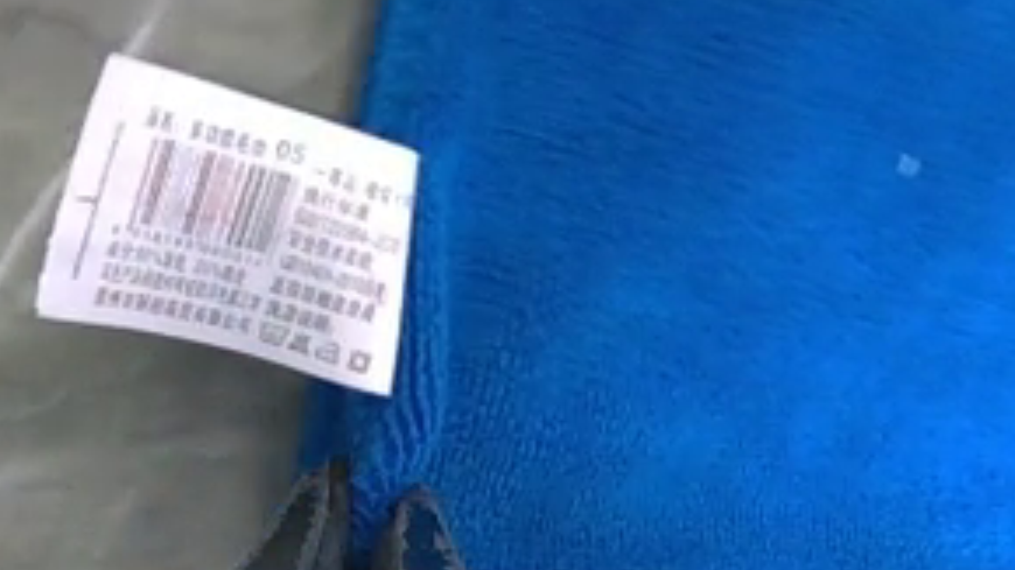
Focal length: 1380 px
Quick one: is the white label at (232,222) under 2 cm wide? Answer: No.
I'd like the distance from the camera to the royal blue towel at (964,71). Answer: 17 cm.
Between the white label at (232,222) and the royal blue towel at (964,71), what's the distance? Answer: 10 cm.
